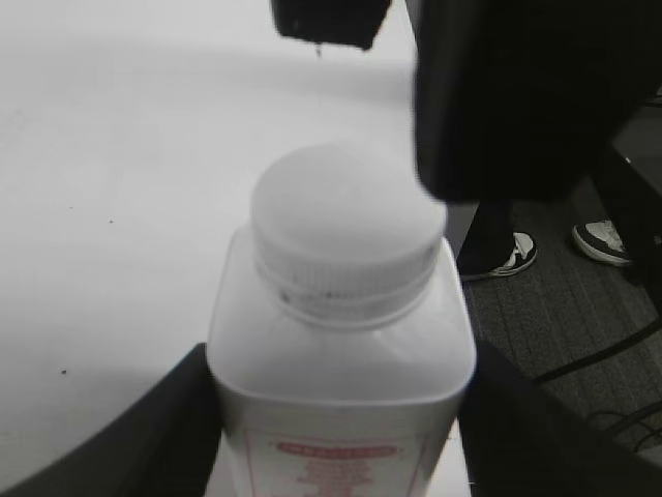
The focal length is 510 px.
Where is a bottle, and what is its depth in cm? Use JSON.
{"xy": [341, 363], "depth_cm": 9.8}
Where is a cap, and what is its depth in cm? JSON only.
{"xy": [348, 229], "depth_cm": 9.3}
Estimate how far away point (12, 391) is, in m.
0.19
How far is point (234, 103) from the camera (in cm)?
34.1
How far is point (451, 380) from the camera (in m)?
0.10
